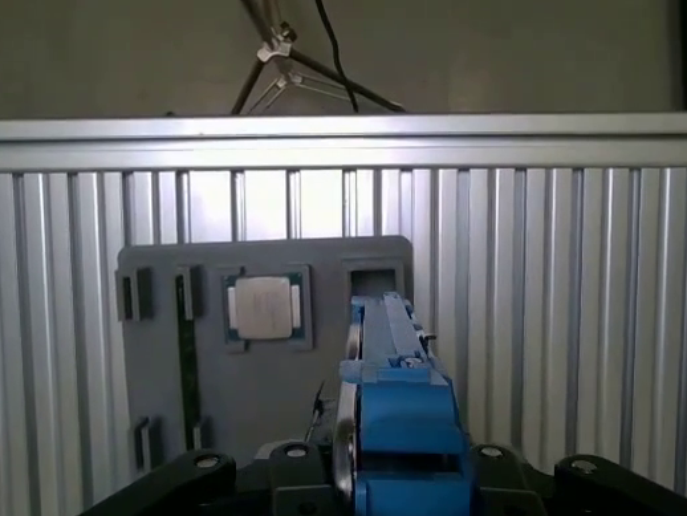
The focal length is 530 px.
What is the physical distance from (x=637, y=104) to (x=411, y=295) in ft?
3.409

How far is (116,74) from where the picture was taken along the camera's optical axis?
1.166 m

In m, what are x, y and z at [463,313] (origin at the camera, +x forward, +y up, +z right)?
(0.372, -0.039, 0.085)

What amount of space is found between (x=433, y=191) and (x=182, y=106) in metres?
0.949

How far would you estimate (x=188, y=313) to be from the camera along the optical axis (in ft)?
1.122

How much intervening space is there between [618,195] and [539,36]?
91.9 cm

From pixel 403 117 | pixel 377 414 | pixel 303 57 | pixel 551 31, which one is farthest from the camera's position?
pixel 551 31

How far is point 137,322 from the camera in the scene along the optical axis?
0.367 m

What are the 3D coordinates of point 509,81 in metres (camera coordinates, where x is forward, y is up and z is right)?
(1.143, 0.384, 0.362)

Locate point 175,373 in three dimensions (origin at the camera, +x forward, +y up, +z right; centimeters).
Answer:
(36.8, -8.1, -11.8)

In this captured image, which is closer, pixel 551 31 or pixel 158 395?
pixel 158 395

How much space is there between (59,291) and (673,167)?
44.5 cm

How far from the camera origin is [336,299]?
0.364 m

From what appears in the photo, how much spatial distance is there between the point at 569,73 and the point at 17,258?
113.0 centimetres

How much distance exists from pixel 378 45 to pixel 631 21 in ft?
1.822

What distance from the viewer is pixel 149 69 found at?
1.164 meters

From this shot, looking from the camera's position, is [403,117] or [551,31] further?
[551,31]

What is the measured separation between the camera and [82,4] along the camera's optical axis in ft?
3.814

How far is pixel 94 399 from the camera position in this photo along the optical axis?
37.8cm

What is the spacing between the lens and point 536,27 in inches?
44.82

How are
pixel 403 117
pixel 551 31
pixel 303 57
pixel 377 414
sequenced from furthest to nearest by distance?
pixel 551 31
pixel 303 57
pixel 403 117
pixel 377 414

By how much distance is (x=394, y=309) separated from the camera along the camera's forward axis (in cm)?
20.9

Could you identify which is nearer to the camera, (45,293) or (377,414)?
(377,414)
